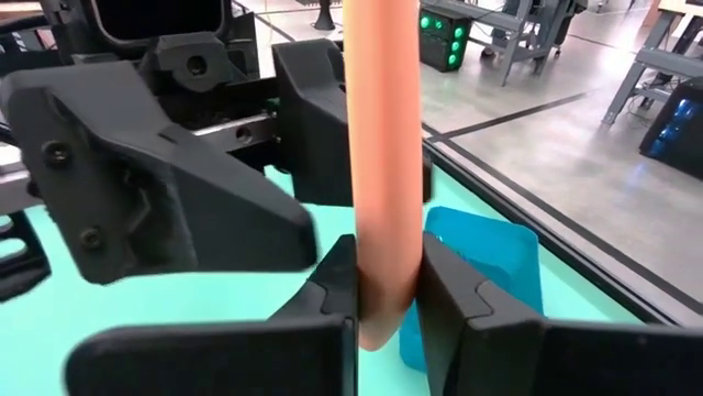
the coral-pink handle at 383,131 to the point at 653,196 straight line (meters): 2.56
viewer distance to the coral-pink handle at 383,131 (meters): 0.07
the point at 559,129 or the point at 125,30 in front: point at 125,30
